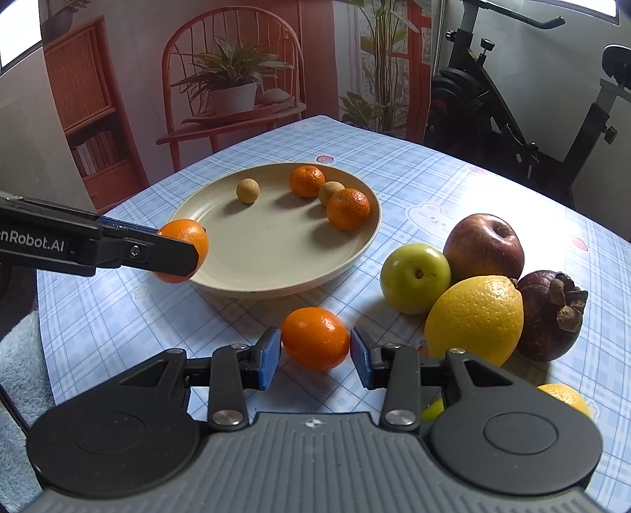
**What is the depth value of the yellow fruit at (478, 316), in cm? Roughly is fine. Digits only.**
13

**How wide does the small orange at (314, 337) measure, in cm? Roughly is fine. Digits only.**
3

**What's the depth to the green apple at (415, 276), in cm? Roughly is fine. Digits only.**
17

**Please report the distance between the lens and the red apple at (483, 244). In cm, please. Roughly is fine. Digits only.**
17

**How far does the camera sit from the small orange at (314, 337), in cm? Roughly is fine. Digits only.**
13

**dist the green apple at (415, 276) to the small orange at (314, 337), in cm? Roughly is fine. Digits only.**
8

